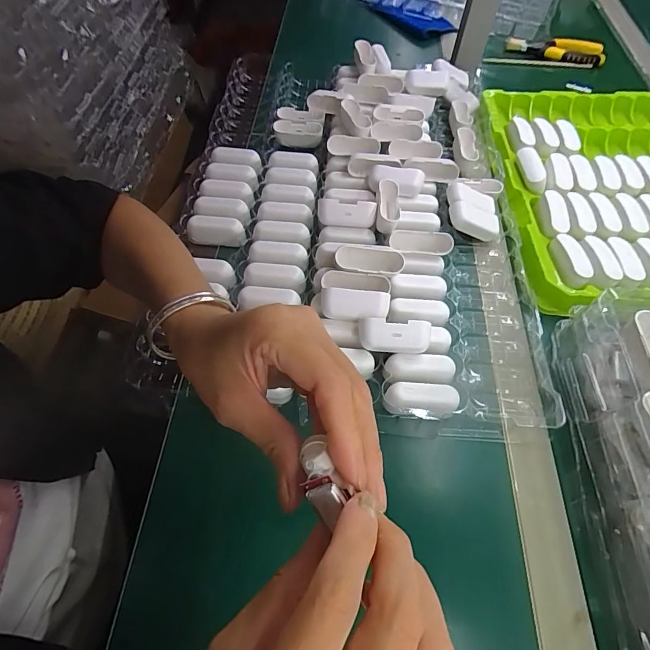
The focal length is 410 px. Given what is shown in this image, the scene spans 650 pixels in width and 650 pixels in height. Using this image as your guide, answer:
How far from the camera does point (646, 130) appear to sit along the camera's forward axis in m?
0.577

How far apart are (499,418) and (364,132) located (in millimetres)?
372

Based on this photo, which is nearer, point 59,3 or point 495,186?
point 495,186

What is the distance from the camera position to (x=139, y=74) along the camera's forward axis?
922mm

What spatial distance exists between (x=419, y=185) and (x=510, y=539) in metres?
0.369

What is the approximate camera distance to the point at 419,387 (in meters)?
0.359

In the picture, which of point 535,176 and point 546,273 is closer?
point 546,273

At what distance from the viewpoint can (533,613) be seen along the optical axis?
30.3 centimetres

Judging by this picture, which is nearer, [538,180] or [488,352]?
[488,352]

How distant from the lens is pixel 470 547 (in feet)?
1.085

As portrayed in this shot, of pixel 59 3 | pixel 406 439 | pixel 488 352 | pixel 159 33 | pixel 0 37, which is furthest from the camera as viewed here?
pixel 159 33

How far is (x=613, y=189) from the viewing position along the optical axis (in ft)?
1.647

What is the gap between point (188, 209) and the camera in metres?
0.471

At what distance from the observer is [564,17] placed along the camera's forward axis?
0.956 metres

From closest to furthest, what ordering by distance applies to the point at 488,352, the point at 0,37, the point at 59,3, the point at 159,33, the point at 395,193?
the point at 488,352
the point at 395,193
the point at 0,37
the point at 59,3
the point at 159,33

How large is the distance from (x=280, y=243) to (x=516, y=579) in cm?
37.0

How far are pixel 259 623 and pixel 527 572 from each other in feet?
0.836

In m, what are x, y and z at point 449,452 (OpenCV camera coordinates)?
(0.111, 0.114, 0.362)

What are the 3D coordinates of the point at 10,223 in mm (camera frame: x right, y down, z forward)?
(-213, -69, 276)

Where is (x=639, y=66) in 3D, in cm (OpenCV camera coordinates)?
(54.6, -44.9, 70.7)

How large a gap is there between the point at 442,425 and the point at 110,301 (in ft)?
2.239

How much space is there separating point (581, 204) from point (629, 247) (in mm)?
75

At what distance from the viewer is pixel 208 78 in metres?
1.601
